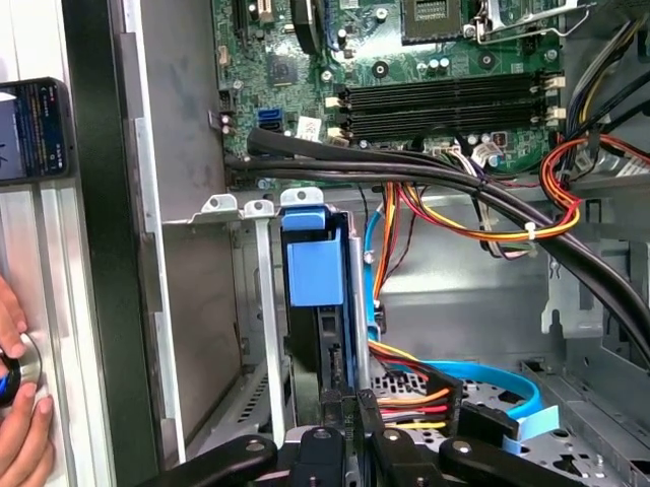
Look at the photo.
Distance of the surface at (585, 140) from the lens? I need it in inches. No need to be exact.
10 inches
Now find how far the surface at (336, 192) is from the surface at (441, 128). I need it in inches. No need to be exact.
3 inches
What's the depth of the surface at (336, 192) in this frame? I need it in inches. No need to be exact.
12 inches
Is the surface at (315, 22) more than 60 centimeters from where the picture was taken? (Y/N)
N
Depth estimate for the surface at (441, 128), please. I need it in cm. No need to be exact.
28 centimeters
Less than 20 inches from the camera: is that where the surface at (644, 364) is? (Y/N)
Y
